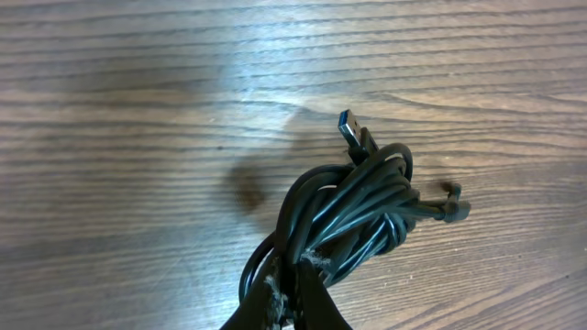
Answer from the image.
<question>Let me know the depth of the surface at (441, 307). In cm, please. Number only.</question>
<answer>23.9</answer>
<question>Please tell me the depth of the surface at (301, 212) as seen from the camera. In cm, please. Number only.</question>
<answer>10.0</answer>
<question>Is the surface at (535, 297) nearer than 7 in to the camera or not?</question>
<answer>no</answer>
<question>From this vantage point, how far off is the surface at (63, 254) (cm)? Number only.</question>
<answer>15.0</answer>
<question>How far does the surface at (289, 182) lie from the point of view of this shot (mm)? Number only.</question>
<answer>177</answer>
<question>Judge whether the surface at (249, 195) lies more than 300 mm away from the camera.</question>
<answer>no</answer>
